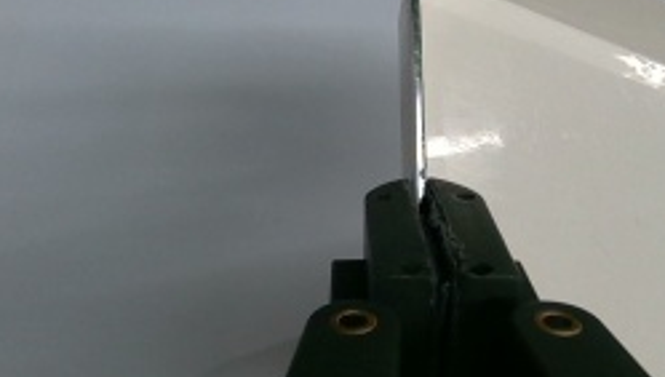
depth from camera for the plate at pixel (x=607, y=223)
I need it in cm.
18.8 cm
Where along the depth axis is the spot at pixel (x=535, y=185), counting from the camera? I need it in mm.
182 mm
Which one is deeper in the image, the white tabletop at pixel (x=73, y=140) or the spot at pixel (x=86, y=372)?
the white tabletop at pixel (x=73, y=140)
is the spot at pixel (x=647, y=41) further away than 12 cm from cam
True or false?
true
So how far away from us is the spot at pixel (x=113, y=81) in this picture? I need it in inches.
9.0 in
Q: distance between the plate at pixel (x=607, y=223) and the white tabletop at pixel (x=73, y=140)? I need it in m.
0.188 m
